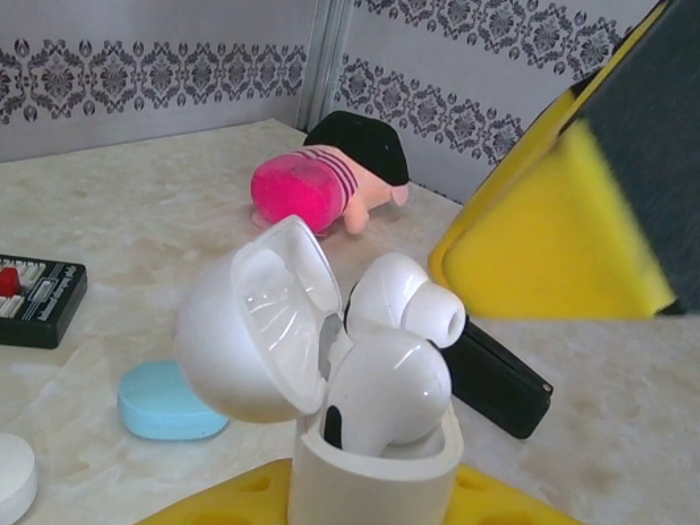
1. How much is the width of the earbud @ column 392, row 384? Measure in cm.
1.5 cm
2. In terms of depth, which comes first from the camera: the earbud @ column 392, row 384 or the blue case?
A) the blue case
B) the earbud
B
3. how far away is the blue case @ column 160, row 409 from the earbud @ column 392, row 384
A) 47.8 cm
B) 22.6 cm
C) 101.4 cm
B
